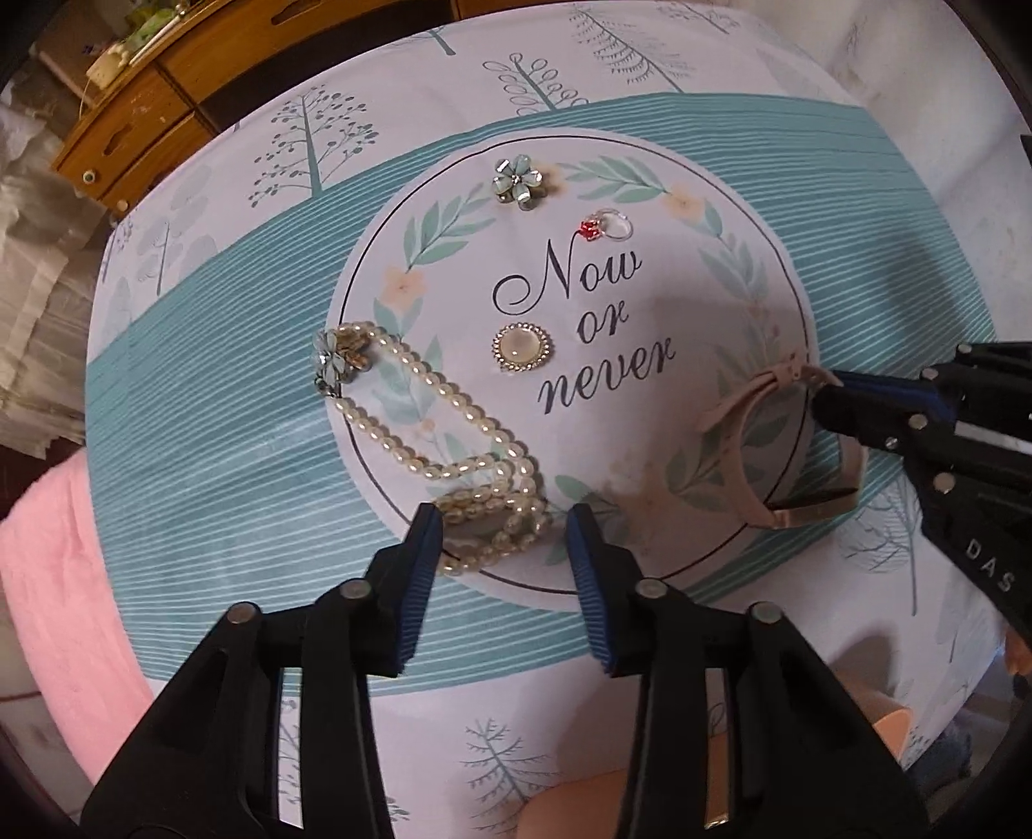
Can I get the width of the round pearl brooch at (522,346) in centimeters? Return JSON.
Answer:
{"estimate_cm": 2.1}
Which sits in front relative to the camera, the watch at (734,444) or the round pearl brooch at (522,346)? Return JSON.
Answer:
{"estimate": "watch"}
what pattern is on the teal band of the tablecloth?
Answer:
It has thin white stripes running along it.
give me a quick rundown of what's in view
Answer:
A covered table holds a pearl strand, some sparkly jewelry pieces, a ring with a red bit on it and a pinkish strap loop. Black gripper jaws reach in from the bottom, and another black gripper at the right is by the strap. There's wooden furniture with drawers in the back and something pink and fuzzy at the left.
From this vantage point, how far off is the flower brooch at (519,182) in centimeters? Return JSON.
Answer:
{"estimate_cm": 14.3}
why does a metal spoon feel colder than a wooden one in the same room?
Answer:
Metal conducts heat away from your hand faster than wood does.
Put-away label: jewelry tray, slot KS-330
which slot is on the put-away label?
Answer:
The label says slot KS-330.
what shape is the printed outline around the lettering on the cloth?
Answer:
a circle
